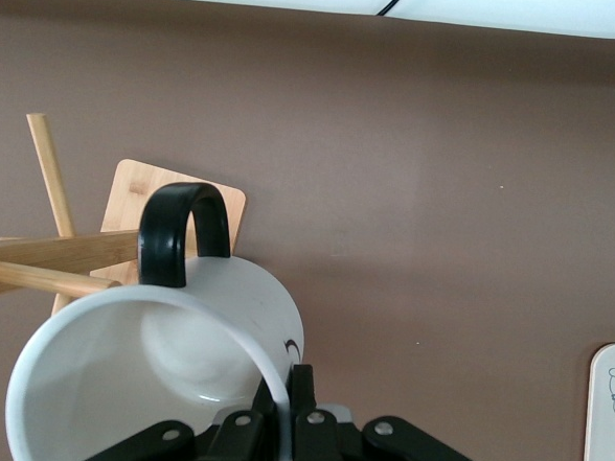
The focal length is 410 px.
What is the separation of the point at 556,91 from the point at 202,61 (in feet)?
1.451

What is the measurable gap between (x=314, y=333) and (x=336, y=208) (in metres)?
0.160

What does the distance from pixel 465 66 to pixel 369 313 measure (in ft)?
1.083

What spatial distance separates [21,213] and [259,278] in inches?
18.41

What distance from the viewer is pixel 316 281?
19.92 inches

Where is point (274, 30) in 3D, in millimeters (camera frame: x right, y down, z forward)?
(-40, -244, 496)

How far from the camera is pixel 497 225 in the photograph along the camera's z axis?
1.658 ft

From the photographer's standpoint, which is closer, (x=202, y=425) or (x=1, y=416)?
(x=202, y=425)

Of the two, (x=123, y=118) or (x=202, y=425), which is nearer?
(x=202, y=425)

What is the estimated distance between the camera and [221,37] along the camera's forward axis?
0.495 metres

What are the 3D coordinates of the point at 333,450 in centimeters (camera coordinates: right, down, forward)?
(0.6, 5.3, 9.7)

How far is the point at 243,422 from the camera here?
0.381 ft

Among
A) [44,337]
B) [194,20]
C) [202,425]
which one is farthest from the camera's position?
[194,20]

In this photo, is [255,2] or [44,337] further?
[255,2]

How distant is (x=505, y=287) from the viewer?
20.01 inches

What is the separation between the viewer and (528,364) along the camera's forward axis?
51.2cm

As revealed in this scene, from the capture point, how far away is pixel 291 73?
49.7 cm

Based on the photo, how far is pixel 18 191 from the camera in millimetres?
499

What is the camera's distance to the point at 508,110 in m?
0.501

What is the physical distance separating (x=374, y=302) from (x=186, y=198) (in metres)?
0.402

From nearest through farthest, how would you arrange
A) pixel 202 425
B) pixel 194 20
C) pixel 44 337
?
pixel 44 337 < pixel 202 425 < pixel 194 20

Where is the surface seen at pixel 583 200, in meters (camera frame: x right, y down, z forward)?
(0.351, -0.038, 0.505)

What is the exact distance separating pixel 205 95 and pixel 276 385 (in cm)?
43.8
